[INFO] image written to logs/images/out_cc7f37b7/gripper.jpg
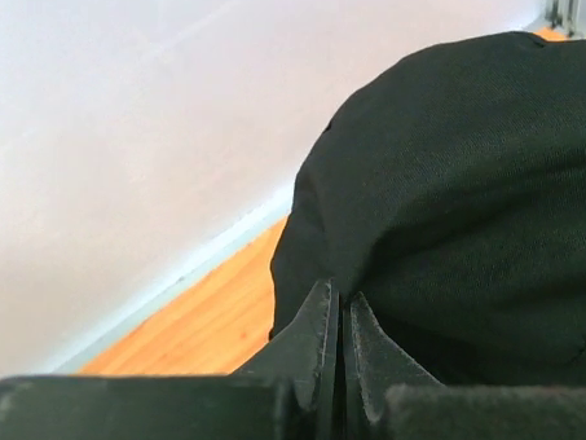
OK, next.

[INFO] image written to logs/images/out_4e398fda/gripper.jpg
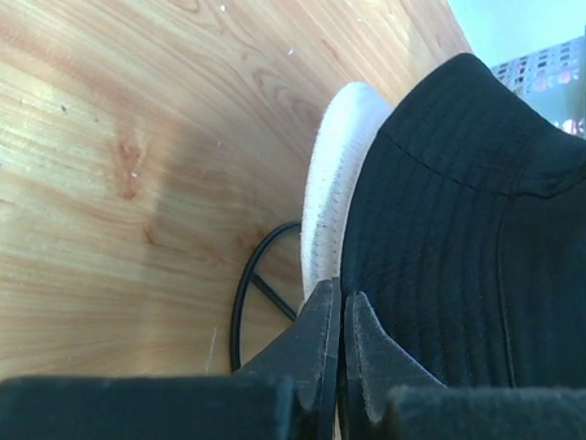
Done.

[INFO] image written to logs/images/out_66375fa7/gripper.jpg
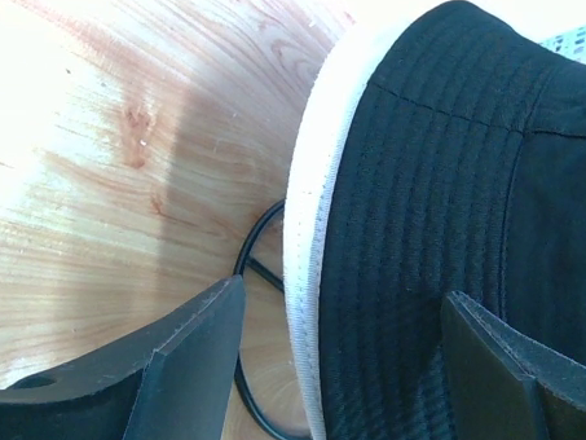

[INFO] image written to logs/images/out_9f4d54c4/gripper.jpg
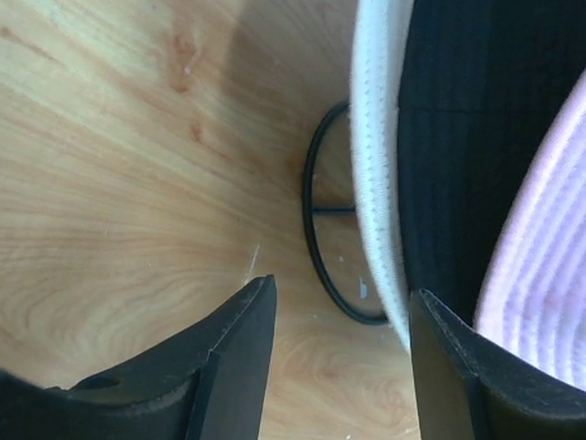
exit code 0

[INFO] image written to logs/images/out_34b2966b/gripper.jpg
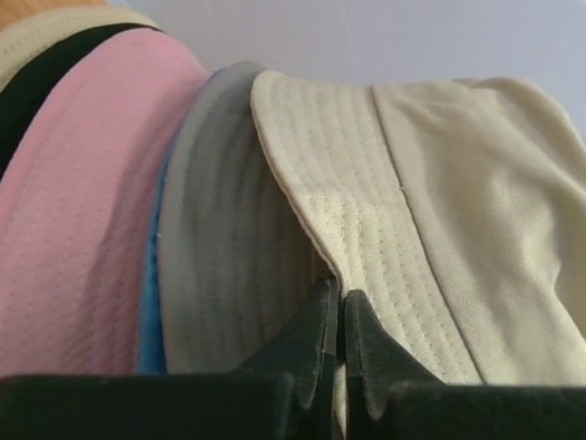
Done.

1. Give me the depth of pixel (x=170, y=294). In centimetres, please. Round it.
14 centimeters
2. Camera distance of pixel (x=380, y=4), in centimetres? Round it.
62 centimeters
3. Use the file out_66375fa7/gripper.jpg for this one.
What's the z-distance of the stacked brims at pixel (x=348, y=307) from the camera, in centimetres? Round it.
15 centimeters
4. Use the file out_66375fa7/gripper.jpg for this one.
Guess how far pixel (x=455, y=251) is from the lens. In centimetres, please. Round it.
15 centimeters
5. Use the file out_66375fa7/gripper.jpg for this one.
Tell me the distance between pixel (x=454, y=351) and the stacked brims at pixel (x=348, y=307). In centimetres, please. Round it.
3 centimeters
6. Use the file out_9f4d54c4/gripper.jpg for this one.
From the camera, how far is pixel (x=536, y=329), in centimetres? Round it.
16 centimeters
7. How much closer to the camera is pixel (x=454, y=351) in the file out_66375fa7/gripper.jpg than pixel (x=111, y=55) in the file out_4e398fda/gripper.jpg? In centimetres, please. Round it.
10 centimeters
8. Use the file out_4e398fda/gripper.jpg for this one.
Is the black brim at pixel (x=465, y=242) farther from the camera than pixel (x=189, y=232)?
no
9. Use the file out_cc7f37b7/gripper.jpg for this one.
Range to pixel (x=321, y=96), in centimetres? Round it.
57 centimeters
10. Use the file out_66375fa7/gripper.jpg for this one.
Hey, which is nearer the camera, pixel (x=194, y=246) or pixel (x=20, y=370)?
pixel (x=20, y=370)
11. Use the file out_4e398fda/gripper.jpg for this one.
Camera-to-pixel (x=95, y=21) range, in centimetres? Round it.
22 centimeters
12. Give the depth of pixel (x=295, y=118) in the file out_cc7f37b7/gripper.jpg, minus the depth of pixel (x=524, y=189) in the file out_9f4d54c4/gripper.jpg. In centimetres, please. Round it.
43 centimeters
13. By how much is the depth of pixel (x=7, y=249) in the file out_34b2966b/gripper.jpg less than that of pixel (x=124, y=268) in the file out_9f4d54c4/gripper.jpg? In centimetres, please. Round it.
6 centimeters
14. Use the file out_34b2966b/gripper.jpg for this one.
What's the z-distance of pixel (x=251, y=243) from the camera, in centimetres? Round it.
15 centimeters
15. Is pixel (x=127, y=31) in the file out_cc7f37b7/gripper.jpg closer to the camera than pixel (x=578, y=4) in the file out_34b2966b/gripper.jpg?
yes
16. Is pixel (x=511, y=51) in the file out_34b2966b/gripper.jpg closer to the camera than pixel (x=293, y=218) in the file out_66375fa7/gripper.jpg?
no
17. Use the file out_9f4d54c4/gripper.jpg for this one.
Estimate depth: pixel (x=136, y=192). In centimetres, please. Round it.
20 centimeters
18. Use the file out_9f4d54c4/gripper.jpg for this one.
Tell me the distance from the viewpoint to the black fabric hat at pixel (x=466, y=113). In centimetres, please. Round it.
16 centimeters
